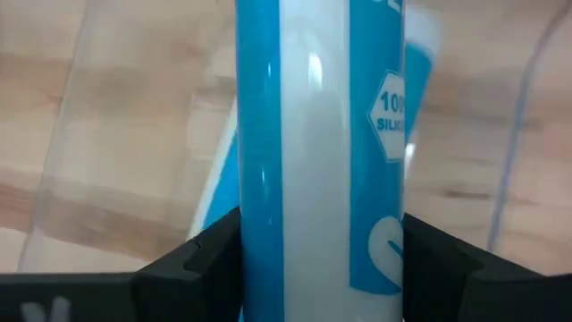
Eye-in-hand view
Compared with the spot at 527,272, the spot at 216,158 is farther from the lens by 13.9 centimetres.
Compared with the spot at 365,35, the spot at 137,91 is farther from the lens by 14.4 centimetres.
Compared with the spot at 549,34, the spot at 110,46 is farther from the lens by 4.5 centimetres.
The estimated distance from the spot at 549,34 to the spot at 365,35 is 18.0 centimetres.
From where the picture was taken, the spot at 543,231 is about 16.6 centimetres away.
